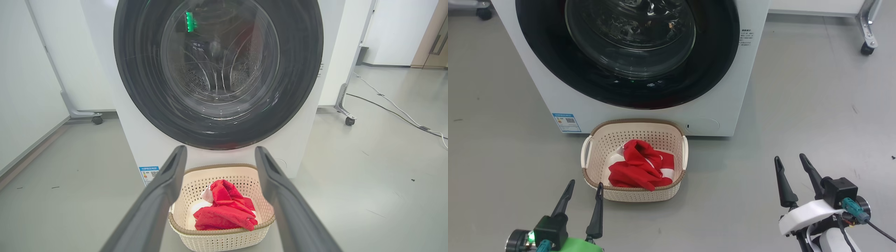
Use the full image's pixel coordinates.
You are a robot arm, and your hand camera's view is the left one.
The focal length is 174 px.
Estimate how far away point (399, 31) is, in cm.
246.0
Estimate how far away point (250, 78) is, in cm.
47.8
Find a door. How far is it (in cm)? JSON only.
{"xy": [216, 70], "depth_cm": 47.1}
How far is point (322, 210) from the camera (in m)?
0.562
